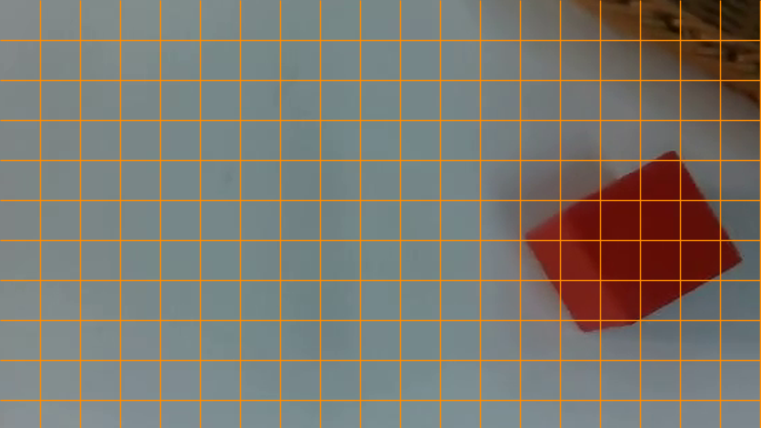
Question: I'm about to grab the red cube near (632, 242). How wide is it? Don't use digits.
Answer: seven centimetres

